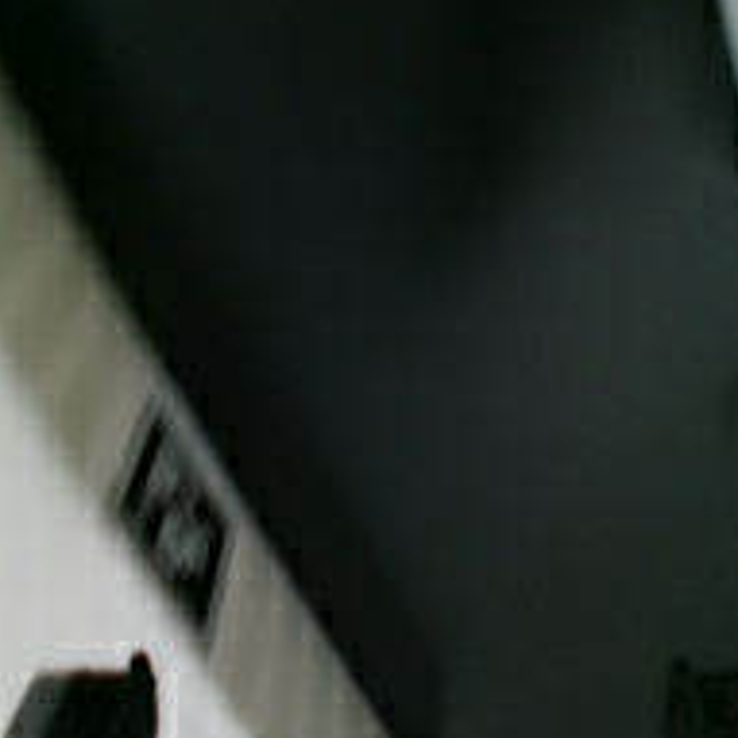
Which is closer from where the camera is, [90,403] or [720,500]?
[90,403]

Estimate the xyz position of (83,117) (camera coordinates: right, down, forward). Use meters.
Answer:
(-0.054, -0.027, 0.117)

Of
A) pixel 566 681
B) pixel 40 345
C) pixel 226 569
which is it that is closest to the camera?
pixel 40 345

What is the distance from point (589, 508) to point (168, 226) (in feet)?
0.32

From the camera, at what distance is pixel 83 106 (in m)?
0.12

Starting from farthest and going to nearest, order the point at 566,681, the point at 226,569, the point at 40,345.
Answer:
the point at 566,681
the point at 226,569
the point at 40,345

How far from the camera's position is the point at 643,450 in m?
0.14

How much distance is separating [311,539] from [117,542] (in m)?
0.05

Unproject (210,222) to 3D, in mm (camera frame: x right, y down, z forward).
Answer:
(-32, -17, 123)

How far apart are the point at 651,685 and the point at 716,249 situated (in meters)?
0.06

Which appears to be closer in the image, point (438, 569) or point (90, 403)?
point (90, 403)

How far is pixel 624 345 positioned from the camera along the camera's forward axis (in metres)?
0.13

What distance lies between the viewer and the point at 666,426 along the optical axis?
0.14 meters

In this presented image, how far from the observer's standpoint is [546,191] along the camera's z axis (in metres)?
0.12

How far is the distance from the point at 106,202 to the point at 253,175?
29 mm

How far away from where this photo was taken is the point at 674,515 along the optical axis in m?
0.14

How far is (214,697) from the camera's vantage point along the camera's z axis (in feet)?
0.36

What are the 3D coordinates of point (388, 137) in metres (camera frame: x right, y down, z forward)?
(0.004, -0.026, 0.120)

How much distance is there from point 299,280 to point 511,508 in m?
0.06

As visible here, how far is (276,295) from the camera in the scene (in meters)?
0.13

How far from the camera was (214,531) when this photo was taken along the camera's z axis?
0.413 ft

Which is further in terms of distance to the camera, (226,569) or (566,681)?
(566,681)
